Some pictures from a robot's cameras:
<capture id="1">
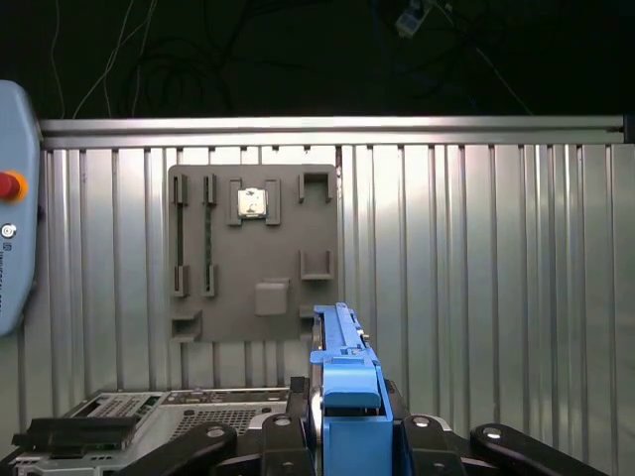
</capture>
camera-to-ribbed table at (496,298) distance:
51 cm
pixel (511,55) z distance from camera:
137 cm
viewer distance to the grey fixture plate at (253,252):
48 cm
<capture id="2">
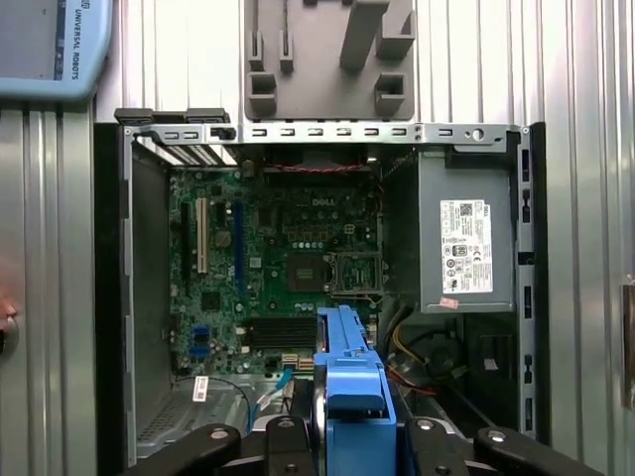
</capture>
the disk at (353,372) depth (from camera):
13 cm
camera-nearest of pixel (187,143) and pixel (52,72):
Pixel (187,143)
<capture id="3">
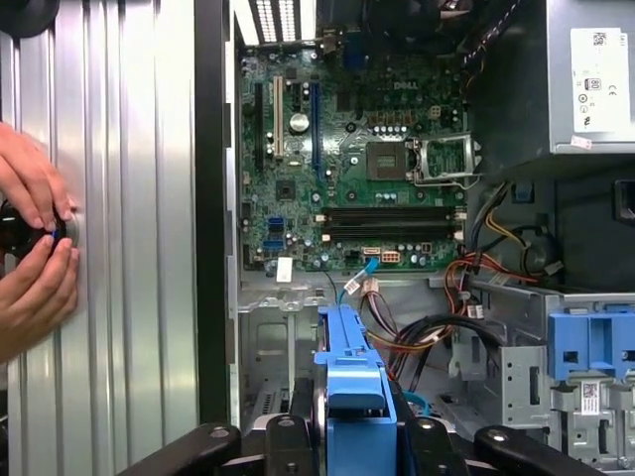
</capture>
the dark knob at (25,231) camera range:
39 cm
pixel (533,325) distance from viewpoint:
30 cm
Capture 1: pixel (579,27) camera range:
139 cm
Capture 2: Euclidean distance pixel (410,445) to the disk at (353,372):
3 cm
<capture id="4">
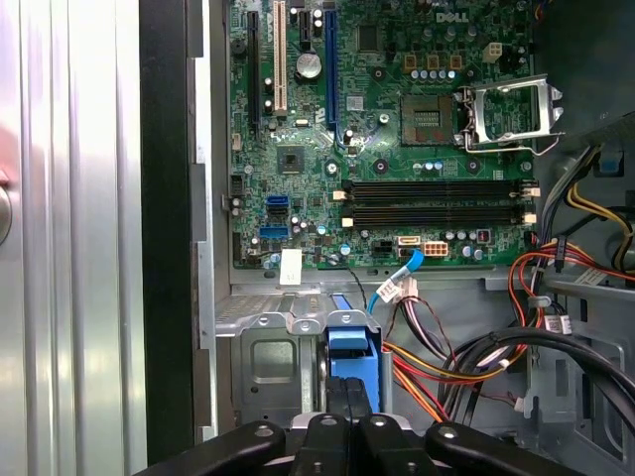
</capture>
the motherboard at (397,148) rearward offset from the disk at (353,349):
14 cm
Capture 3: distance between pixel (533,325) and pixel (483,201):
18 cm
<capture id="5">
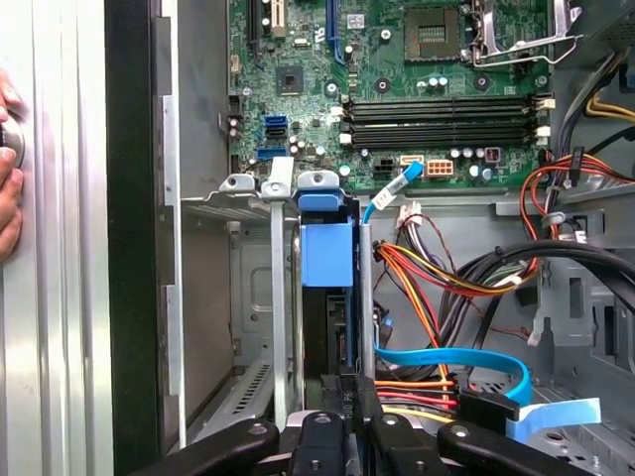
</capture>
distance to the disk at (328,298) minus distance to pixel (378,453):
7 cm
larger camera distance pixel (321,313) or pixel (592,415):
Pixel (321,313)
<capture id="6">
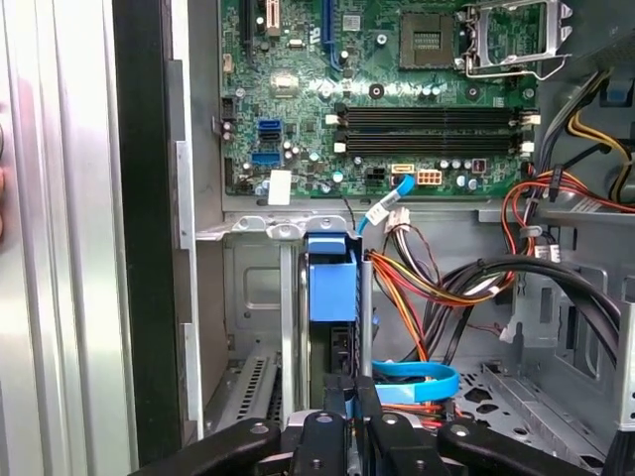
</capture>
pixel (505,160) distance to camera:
31 cm
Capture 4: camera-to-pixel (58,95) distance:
33 cm
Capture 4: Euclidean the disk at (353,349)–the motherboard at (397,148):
19 cm
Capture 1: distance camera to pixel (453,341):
51 cm
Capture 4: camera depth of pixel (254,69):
31 cm
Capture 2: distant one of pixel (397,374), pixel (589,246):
Pixel (589,246)
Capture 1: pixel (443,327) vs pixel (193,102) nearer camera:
Pixel (443,327)
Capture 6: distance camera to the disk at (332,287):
18 cm
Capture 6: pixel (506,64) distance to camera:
29 cm
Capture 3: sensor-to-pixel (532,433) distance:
30 cm
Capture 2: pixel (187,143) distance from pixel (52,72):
27 cm
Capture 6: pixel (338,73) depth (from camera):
30 cm
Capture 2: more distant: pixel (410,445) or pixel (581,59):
Pixel (581,59)
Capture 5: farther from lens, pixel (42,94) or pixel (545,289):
Pixel (42,94)
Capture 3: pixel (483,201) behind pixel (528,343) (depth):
13 cm
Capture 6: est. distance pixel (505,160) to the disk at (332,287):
21 cm
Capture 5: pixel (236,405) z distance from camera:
23 cm
